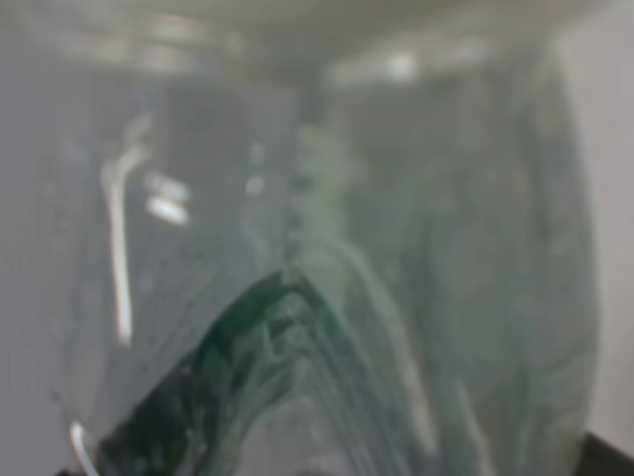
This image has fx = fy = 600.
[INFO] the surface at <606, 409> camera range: 11.2 in
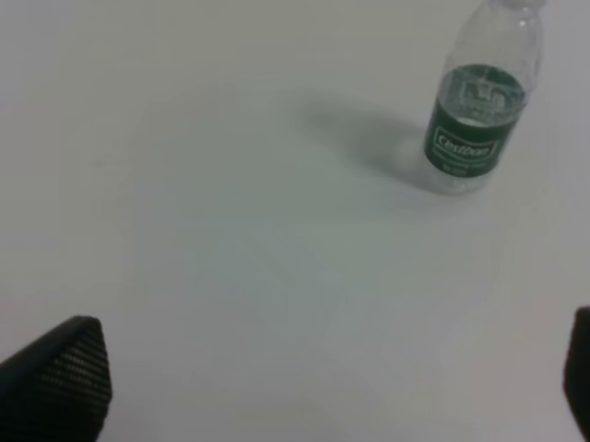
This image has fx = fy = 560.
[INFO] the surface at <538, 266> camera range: 15.4 in
